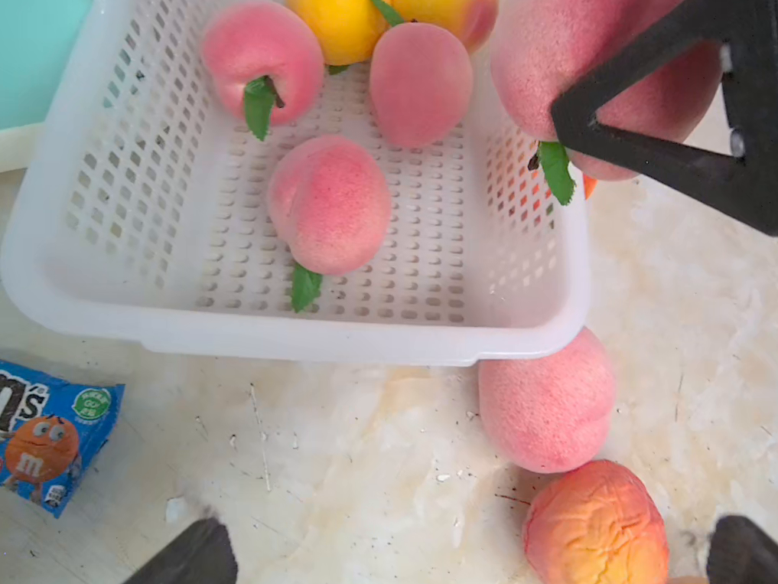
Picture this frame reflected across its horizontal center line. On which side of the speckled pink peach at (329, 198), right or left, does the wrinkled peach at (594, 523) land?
Right

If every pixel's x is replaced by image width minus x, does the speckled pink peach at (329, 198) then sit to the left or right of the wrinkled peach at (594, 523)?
Right

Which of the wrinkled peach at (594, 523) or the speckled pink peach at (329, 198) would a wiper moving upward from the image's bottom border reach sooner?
The wrinkled peach

